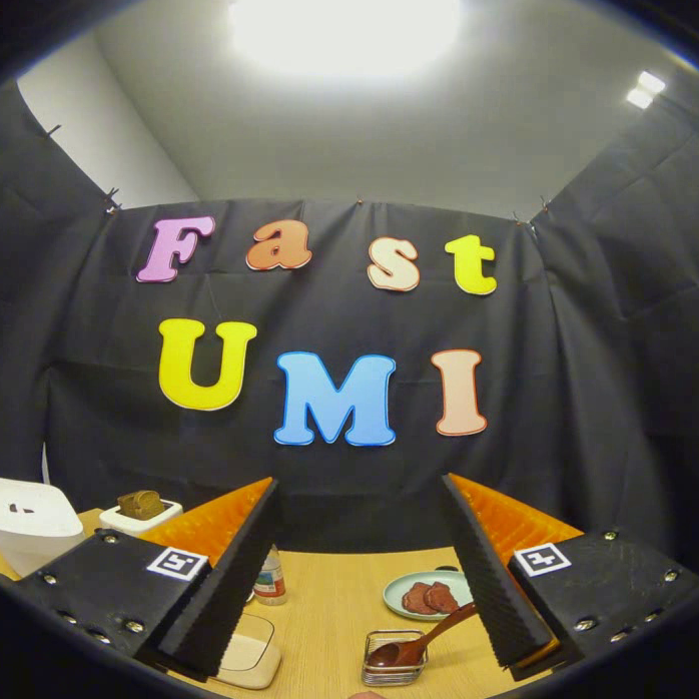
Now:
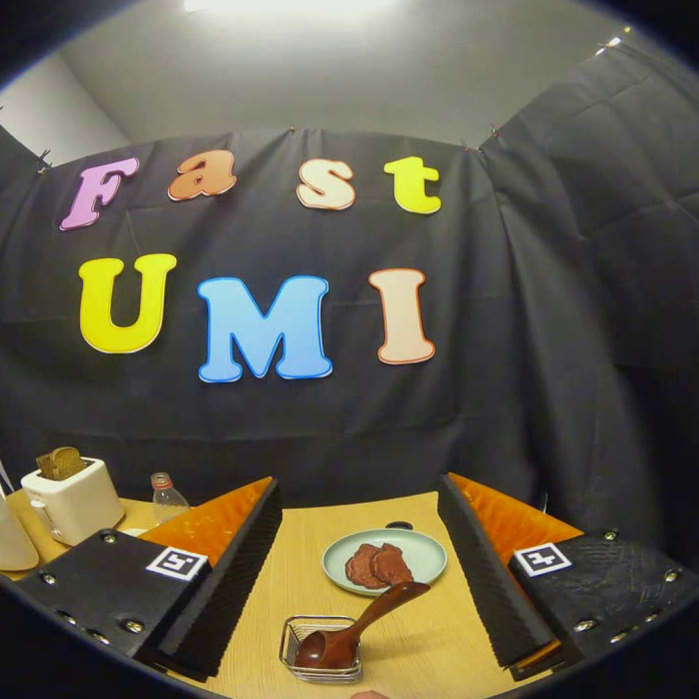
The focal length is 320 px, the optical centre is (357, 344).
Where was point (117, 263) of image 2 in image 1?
[198, 326]
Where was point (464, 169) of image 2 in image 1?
[517, 246]
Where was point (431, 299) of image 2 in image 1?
[485, 378]
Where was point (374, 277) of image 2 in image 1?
[435, 358]
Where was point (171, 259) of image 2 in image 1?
[252, 329]
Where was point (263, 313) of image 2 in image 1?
[337, 387]
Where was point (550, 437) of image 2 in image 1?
[581, 499]
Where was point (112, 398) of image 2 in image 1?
[184, 447]
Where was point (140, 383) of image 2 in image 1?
[214, 436]
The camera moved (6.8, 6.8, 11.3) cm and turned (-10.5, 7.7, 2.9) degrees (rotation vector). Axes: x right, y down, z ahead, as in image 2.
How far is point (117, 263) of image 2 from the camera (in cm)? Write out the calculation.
Match in image 1: (198, 326)
Lens distortion: too large to triangulate
Depth ≈ 72.5 cm
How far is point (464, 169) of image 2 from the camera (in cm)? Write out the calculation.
Match in image 1: (517, 246)
Lens distortion: too large to triangulate
Depth ≈ 100.7 cm
